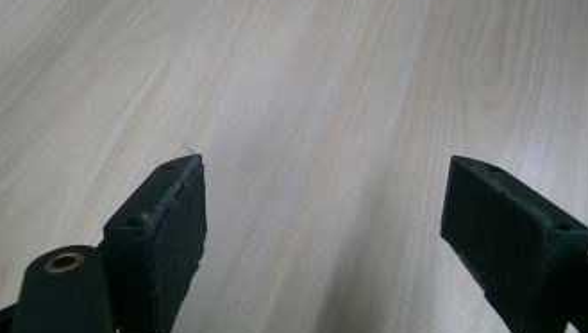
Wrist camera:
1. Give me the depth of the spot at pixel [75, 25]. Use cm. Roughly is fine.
Relative to the camera, the spot at pixel [75, 25] sits at a depth of 22cm.
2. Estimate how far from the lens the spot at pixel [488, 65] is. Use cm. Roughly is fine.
The spot at pixel [488, 65] sits 18cm from the camera.
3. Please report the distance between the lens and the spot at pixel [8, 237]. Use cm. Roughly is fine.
The distance from the camera to the spot at pixel [8, 237] is 16cm.
